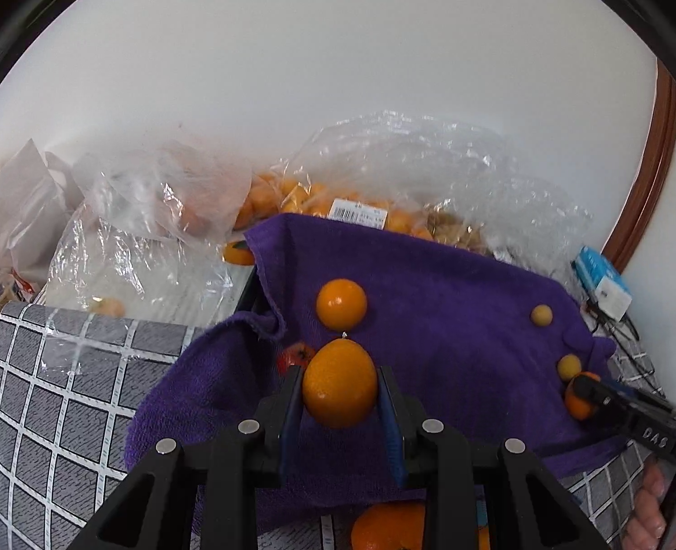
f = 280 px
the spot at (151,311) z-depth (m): 0.161
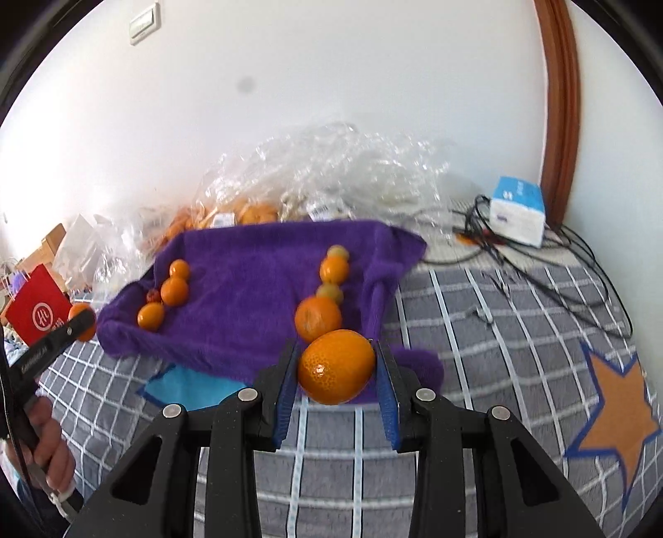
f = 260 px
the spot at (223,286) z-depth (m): 0.298
